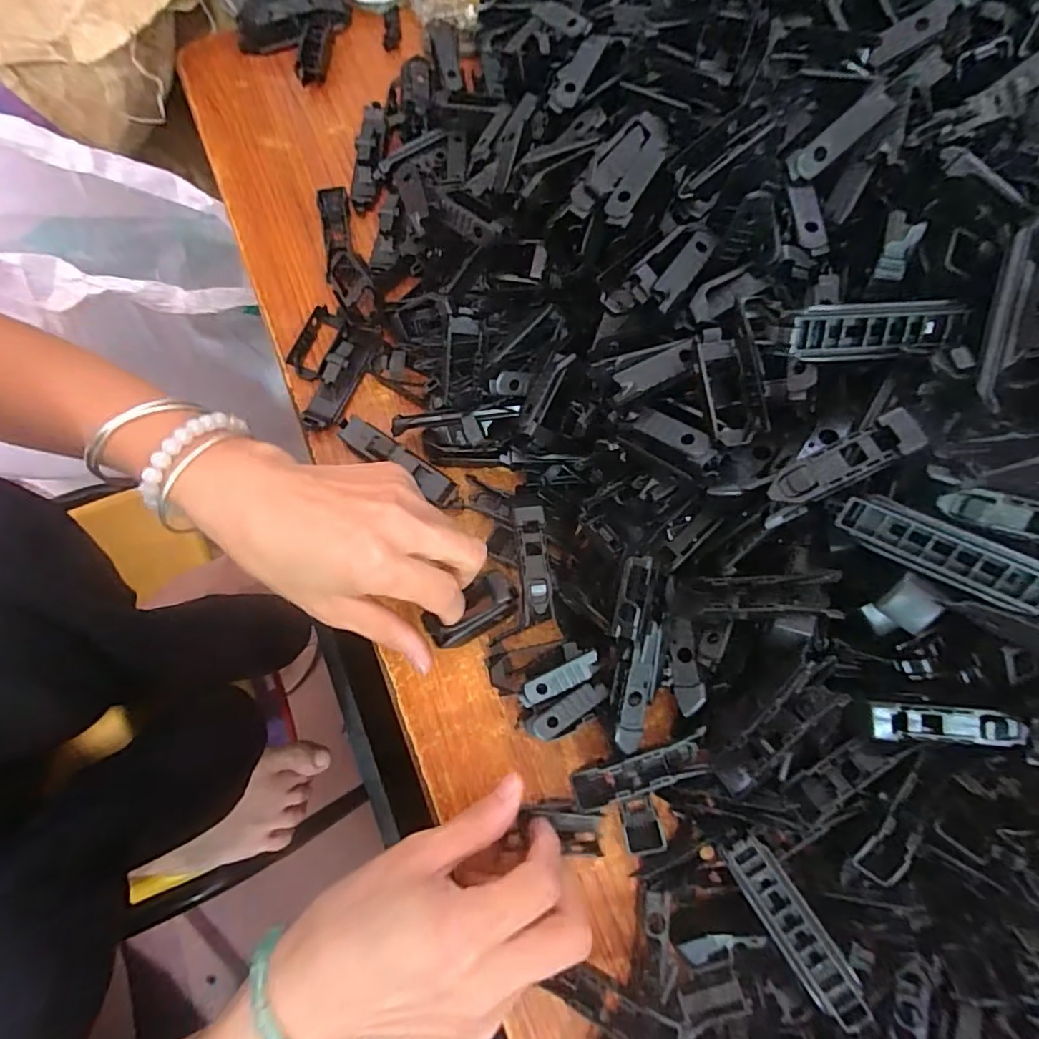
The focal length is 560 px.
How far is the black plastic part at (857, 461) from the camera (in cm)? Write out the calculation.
Edges: (772, 501), (919, 423)
True size ≈ 6.1 cm
Apparent size = √((919 - 772)² + (501 - 423)²) = 166 px
Depth = focal length × true size / apparent size = 560 × 6.1 / 166 = 20.6 cm
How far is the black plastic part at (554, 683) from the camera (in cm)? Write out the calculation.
Edges: (519, 701), (598, 660)
True size ≈ 4.4 cm
Apparent size = √((598 - 519)² + (701 - 660)²) = 89 px
Depth = focal length × true size / apparent size = 560 × 4.4 / 89 = 27.7 cm
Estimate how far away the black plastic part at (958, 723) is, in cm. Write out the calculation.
Edges: (870, 721), (1028, 730)
True size ≈ 6.3 cm
Apparent size = √((1028 - 870)² + (730 - 721)²) = 158 px
Depth = focal length × true size / apparent size = 560 × 6.3 / 158 = 22.3 cm
